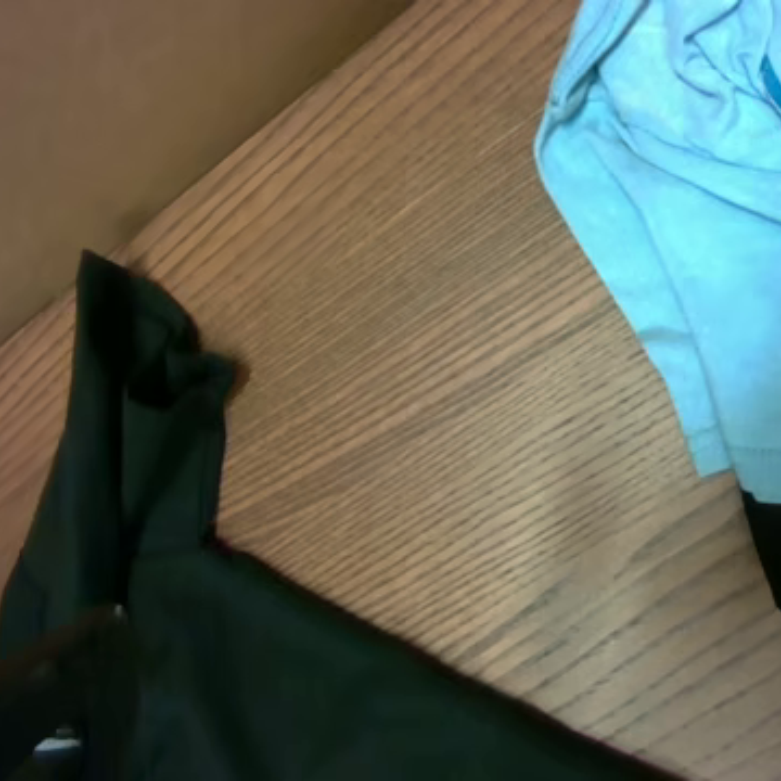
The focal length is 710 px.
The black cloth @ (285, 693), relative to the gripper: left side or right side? left
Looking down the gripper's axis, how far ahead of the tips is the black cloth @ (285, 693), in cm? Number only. 15.7
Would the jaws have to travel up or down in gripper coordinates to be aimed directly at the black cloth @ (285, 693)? down
